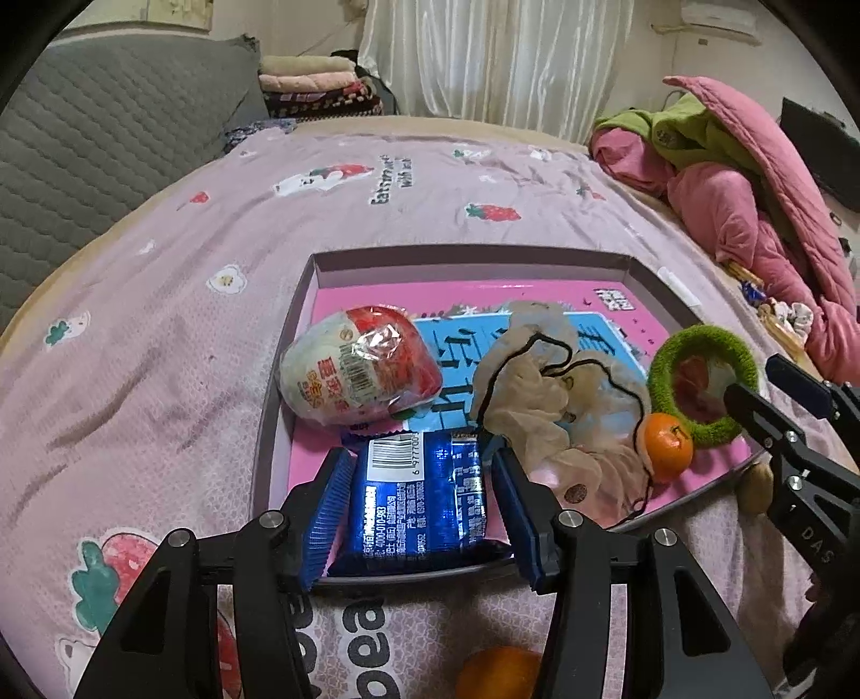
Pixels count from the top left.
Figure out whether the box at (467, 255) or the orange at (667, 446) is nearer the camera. orange
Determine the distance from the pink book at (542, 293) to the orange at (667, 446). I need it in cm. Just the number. 16.7
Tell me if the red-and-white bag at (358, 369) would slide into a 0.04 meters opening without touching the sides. No
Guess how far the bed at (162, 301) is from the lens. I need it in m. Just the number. 0.213
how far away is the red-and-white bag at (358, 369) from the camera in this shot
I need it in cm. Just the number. 13.6
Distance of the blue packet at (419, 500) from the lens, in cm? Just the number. 11.2
